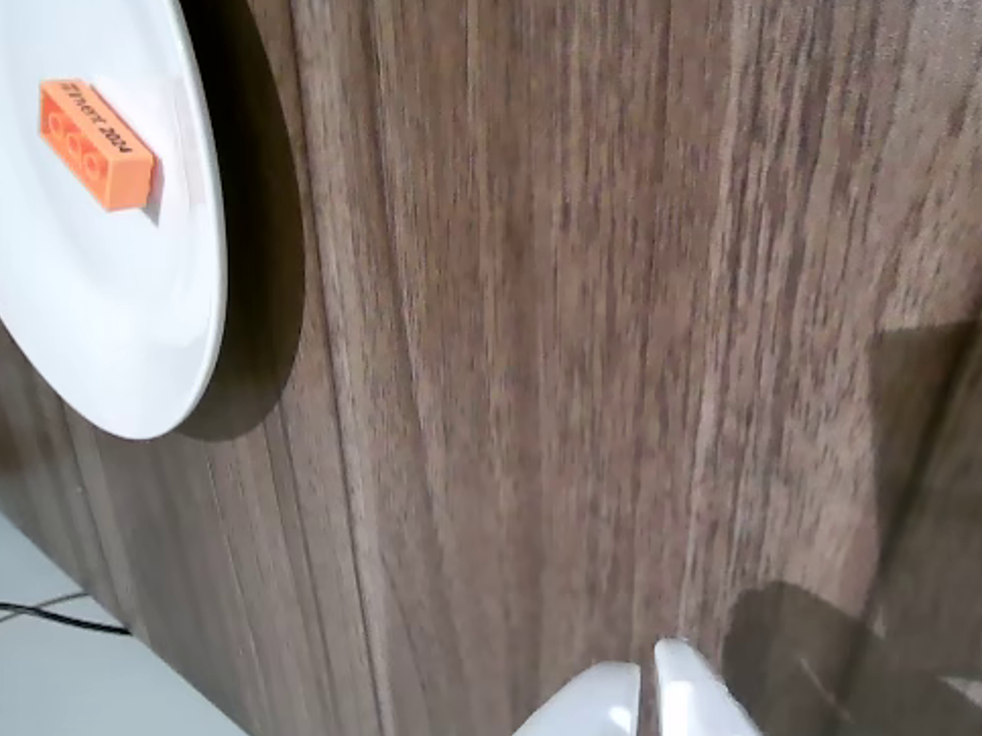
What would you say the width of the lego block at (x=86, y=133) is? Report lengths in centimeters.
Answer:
1.9 cm
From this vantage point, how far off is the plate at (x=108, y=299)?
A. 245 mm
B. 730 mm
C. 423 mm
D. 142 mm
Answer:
A. 245 mm
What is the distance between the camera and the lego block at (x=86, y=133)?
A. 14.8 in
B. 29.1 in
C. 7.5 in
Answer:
C. 7.5 in
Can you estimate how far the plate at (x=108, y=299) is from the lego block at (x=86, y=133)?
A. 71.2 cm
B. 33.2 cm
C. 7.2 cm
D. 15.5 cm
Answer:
C. 7.2 cm
